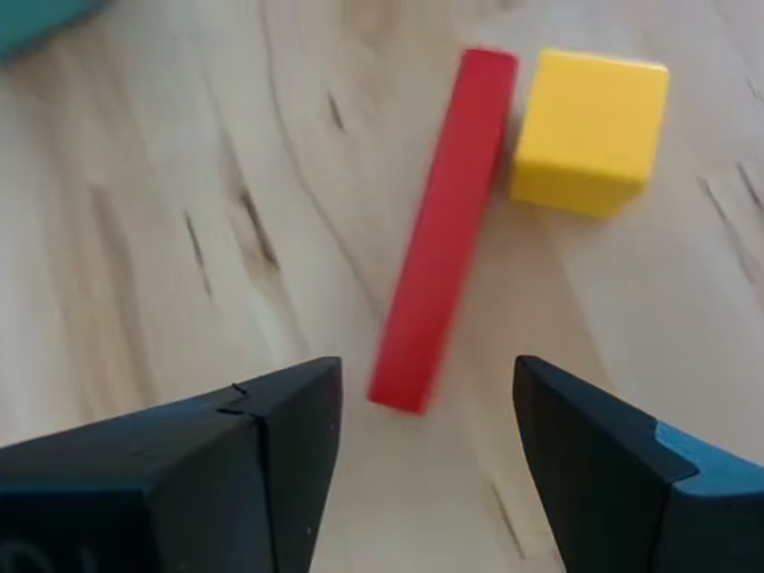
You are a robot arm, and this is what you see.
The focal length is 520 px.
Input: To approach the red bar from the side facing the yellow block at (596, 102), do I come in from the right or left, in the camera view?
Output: right
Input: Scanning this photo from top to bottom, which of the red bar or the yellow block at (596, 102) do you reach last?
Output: the red bar
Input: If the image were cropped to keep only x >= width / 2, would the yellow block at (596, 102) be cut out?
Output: no
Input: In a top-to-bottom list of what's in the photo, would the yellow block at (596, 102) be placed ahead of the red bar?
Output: yes
